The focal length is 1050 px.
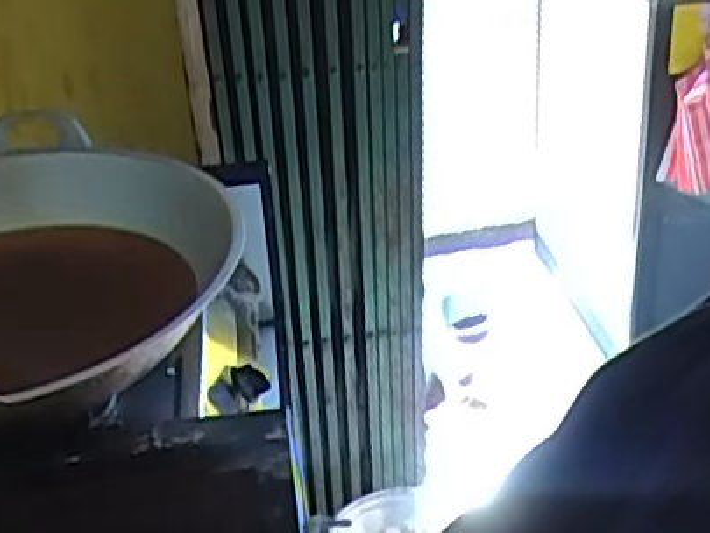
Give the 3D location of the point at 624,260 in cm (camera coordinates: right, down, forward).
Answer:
(68.5, -1.5, 267.0)

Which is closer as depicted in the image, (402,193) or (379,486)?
(402,193)

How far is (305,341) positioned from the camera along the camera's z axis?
1406 millimetres

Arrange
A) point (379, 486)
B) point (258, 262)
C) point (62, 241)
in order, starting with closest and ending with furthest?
point (62, 241) < point (258, 262) < point (379, 486)

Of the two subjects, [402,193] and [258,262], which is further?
[402,193]

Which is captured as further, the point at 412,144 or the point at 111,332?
the point at 412,144

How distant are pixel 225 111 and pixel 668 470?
966 millimetres

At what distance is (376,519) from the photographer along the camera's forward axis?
5.235 ft

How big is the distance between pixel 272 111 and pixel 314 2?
0.135m

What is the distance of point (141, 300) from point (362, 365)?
454 mm

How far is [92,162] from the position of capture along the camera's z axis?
3.353ft

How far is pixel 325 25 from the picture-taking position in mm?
1164

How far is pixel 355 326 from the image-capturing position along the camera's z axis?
4.725 ft

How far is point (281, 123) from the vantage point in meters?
1.208

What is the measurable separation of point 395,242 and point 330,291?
0.113 metres

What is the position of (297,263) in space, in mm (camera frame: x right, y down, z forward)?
(-72, -3, 1309)

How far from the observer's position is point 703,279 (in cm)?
190.9

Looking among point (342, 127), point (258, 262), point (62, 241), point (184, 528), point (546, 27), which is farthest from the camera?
point (546, 27)

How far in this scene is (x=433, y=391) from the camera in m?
2.162

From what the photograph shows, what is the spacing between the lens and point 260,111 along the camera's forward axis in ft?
3.966

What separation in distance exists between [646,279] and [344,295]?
2.228 ft

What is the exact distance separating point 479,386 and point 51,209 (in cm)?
140.2

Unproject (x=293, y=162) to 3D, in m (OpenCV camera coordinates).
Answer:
(-0.072, -0.122, 1.228)
